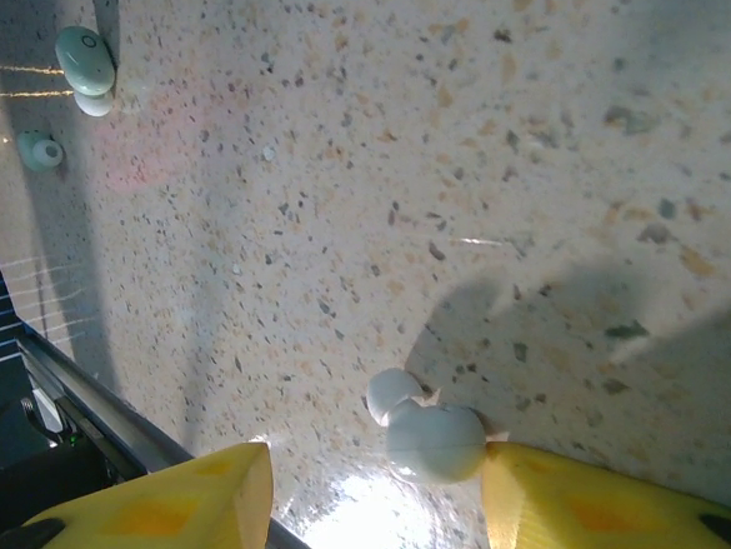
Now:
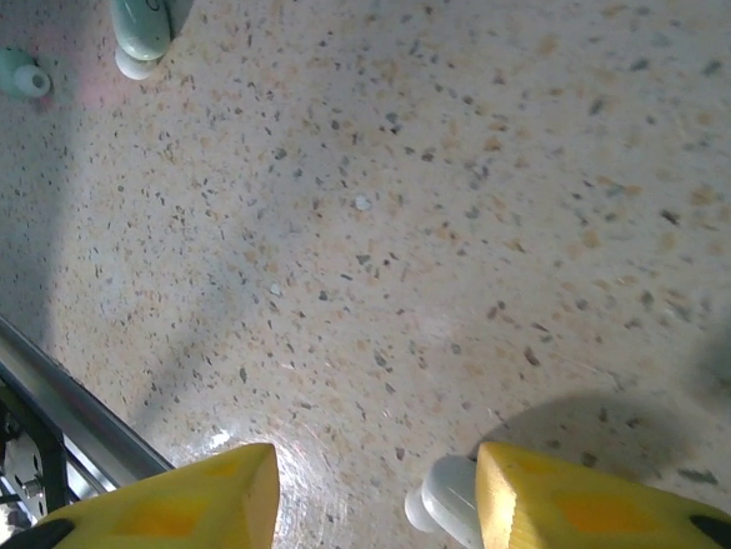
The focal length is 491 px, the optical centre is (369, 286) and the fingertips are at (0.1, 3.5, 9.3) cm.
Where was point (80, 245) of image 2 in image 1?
[113, 287]
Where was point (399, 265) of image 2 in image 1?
[310, 202]
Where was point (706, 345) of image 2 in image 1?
[583, 168]
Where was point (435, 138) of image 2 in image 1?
[299, 59]
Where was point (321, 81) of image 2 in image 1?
[212, 51]
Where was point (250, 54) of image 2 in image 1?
[163, 53]
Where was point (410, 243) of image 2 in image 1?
[311, 175]
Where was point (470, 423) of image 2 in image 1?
[409, 347]
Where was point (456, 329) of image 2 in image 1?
[370, 248]
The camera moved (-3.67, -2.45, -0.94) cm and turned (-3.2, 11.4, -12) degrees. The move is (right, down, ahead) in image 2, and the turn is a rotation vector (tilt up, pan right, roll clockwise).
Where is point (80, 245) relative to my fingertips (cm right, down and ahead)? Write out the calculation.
Same point in image 1: (113, 287)
Lens distortion: small
With the camera's turn undone = (113, 287) rotated by (3.2, -11.4, 12) degrees = (-19, 186)
Disparity in x = -19 - 80 = -99 px
Pixels from centre = -19 - 369 = -388 px
Depth = (focal length * move right - pixels from centre * move ahead) / disparity = (491 * (-3.67) - (-388) * (-0.94)) / (-99) = (-1801.97 - 364.72) / (-99) = -2166.69 / (-99) = 21.9 cm
Right of the camera ~ -13.1 cm
Down from the camera ~ -1.8 cm
From the fingertips = (right, down, depth) - fingertips = (-13.1, -1.8, 21.9) - (0.1, 3.5, 9.3) = (-13.2, -5.3, 12.6) cm
Between the fingers? no
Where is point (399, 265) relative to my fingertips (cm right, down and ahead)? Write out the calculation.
Same point in image 1: (310, 202)
Lens distortion: small
With the camera's turn undone = (310, 202) rotated by (3.2, -11.4, 12) degrees = (230, 148)
Disparity in x = 230 - 399 = -169 px
Pixels from centre = 230 - 369 = -139 px
Depth = (focal length * move right - pixels from centre * move ahead) / disparity = (491 * (-3.67) - (-139) * (-0.94)) / (-169) = (-1801.97 - 130.66) / (-169) = -1932.63 / (-169) = 11.4 cm
Right of the camera = (x - centre x) * depth / focal length = (399 - 369) * 11.4 / 491 = 0.7 cm
Down from the camera = (y - centre y) * depth / focal length = (265 - 286) * 11.4 / 491 = -0.5 cm
From the fingertips = (right, down, depth) - fingertips = (0.7, -0.5, 11.4) - (0.1, 3.5, 9.3) = (0.6, -4.0, 2.1) cm
Between the fingers? no
